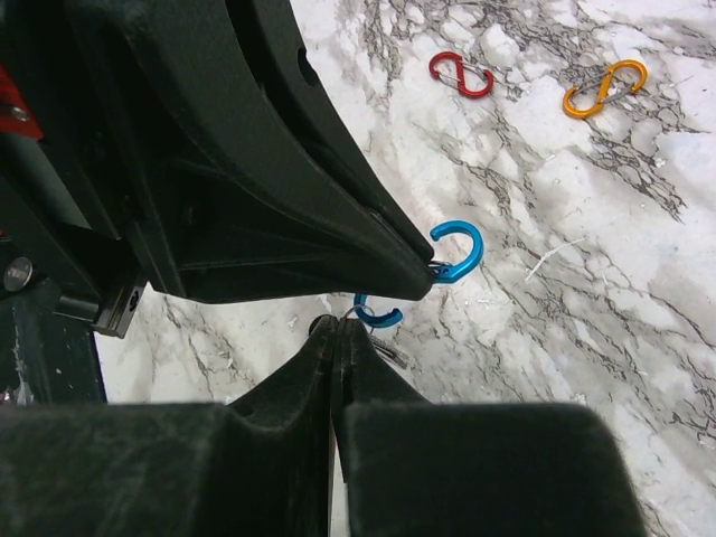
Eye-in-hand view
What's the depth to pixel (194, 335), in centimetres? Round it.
Approximately 31cm.
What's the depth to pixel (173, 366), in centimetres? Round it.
Approximately 30cm.
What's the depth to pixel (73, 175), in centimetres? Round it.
Approximately 7cm.
